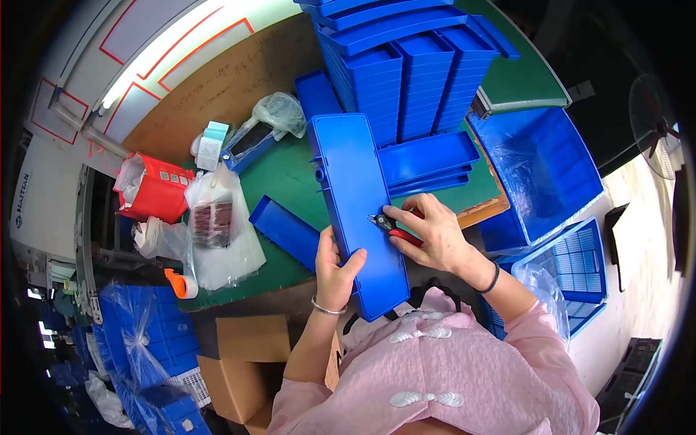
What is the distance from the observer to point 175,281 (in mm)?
546

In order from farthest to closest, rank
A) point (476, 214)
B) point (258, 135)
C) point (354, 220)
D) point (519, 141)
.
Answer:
point (519, 141), point (258, 135), point (476, 214), point (354, 220)

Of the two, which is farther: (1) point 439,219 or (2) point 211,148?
(2) point 211,148

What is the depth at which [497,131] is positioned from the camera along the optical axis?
87.5cm

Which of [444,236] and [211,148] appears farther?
[211,148]

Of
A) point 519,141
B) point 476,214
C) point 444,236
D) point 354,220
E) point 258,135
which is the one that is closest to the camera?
point 444,236

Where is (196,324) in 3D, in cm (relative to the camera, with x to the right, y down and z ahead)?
(-121.0, 81.2, 129.5)

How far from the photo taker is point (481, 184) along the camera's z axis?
587mm

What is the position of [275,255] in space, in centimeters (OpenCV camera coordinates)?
(-20.9, 9.5, 59.0)

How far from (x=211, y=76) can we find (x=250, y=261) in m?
0.543

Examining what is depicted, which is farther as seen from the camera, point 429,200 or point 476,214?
point 476,214

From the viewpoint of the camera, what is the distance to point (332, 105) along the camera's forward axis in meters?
0.538

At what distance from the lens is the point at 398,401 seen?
14.5cm

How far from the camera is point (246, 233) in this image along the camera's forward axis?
2.020 ft

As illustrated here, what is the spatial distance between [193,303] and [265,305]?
2.309 ft

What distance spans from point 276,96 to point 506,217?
0.863m

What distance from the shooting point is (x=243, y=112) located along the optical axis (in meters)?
0.597

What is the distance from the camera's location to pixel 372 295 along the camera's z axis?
1.030 ft

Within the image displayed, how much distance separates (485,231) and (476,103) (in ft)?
1.859

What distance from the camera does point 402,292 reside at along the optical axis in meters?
0.343

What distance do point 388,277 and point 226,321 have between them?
70.0 centimetres

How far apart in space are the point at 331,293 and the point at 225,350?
0.730 m

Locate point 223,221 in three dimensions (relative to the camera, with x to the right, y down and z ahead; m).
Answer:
(-0.411, 0.003, 0.636)
